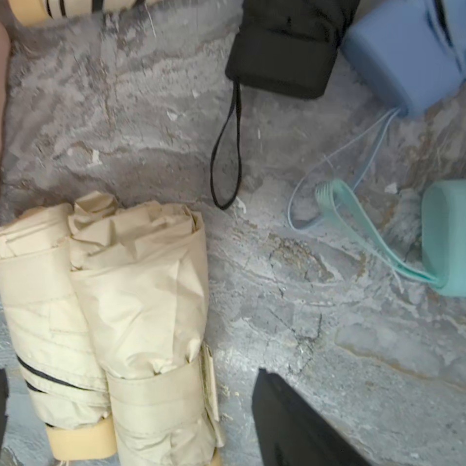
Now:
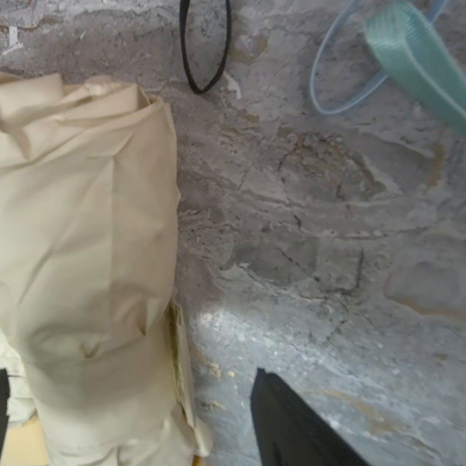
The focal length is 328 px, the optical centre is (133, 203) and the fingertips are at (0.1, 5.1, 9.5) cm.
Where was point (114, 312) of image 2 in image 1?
[174, 347]
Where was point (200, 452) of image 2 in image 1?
[218, 444]
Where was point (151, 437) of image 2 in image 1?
[190, 429]
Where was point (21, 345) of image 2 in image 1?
[117, 366]
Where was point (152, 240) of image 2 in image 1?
[197, 306]
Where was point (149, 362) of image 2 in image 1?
[190, 380]
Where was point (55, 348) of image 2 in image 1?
[137, 368]
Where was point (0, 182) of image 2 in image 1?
[116, 271]
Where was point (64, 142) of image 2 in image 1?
[154, 251]
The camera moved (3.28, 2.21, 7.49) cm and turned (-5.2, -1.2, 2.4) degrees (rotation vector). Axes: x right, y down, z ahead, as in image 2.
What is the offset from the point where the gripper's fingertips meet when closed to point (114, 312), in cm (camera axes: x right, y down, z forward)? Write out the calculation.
Same point in image 1: (174, 347)
Lens distortion: small
With the camera's turn undone = (174, 347) rotated by (5.2, 1.2, -2.4) degrees = (185, 311)
Parallax in x = 185 - 114 = 71 px
Pixels from centre = 185 - 133 = 52 px
Depth = (focal length · move right - pixels from centre · move ahead) / parallax = (328 · 3.28 - 52 · 7.49) / 71 = (1075.84 - 389.48) / 71 = 686.36 / 71 = 9.7 cm
Right of the camera ≈ -0.5 cm
Down from the camera ≈ 3.0 cm
From the fingertips = (right, down, depth) - fingertips = (-0.5, 3.0, 9.7) - (0.1, 5.1, 9.5) = (-0.6, -2.1, 0.2) cm
Would closing now pinch that exact spot? maybe
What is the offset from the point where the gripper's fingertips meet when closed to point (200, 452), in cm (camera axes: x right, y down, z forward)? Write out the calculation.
Same point in image 1: (218, 444)
Lens distortion: small, but non-square pixels can throw off triangulation
Depth ≈ 12.2 cm
Right of the camera ≈ 2.5 cm
Down from the camera ≈ 8.6 cm
From the fingertips = (right, down, depth) - fingertips = (2.5, 8.6, 12.2) - (0.1, 5.1, 9.5) = (2.4, 3.5, 2.7) cm
Would closing now pinch that exact spot? no
